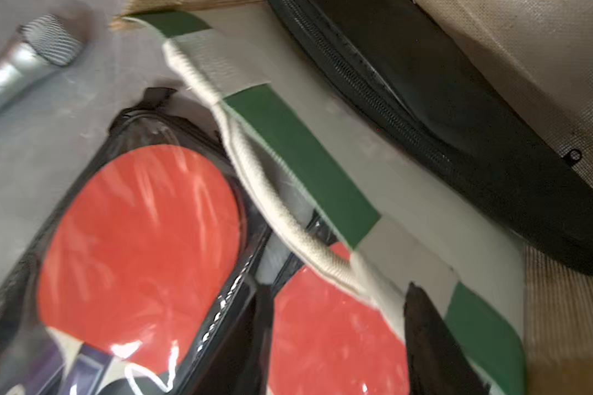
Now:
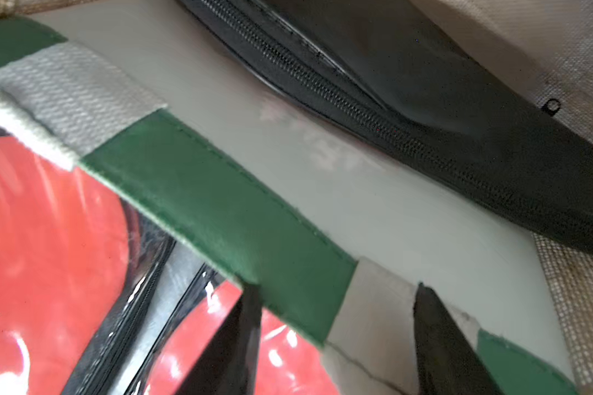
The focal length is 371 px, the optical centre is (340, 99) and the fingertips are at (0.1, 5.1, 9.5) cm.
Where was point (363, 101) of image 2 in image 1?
[401, 114]
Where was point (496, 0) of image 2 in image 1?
[533, 53]
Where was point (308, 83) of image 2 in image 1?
[362, 92]
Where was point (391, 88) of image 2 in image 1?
[423, 108]
